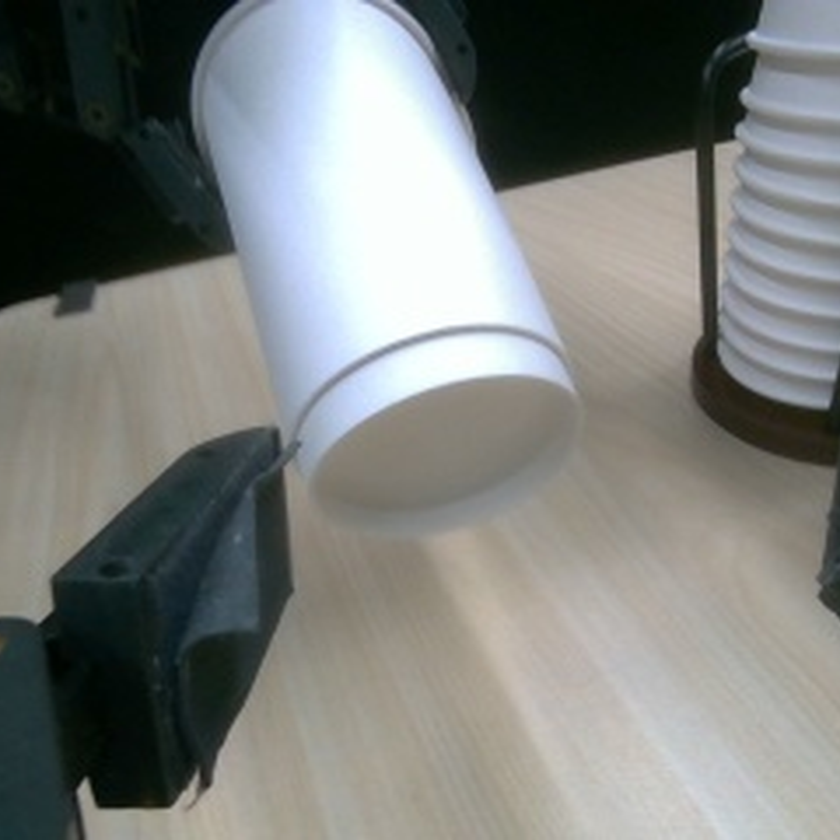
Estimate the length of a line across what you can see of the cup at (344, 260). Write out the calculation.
Actual size ~ 5.4 cm
Endpoints: (248, 293), (497, 210)
Size in pixels = sqrt((497 - 248)**2 + (293 - 210)**2) = 262 px
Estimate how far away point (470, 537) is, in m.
0.254
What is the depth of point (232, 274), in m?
0.466
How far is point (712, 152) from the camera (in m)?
0.271
